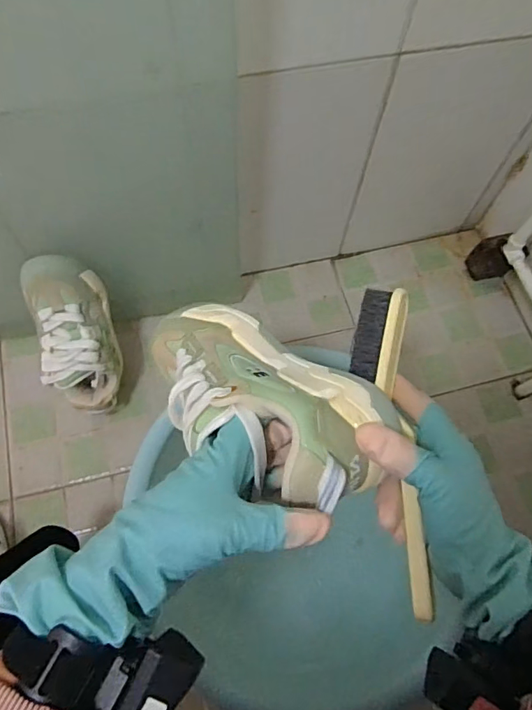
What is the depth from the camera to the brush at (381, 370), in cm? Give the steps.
Edge pixels: (388, 290), (417, 619)
Real span across the line of sight: about 24.5 cm
Span in the image = sqrt((417 - 388)^2 + (619 - 290)^2) = 330 px
Focal length: about 490 px
Depth = focal length * real span / span in the image = 490 * 24.5 / 330 = 36.4 cm
